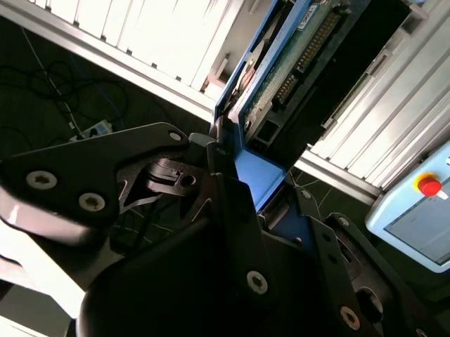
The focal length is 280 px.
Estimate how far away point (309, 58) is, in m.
0.114
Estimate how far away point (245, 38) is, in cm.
38.3
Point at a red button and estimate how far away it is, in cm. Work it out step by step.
Position in the image: (429, 185)
Edges: (422, 193), (436, 179)
Span in pixels = √((436 - 422)² + (193 - 179)²) = 20 px
Actual span ≈ 2.9 cm
Depth = focal length × actual span / span in pixels = 280 × 2.9 / 20 = 40.6 cm
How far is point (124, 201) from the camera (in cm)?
9.5
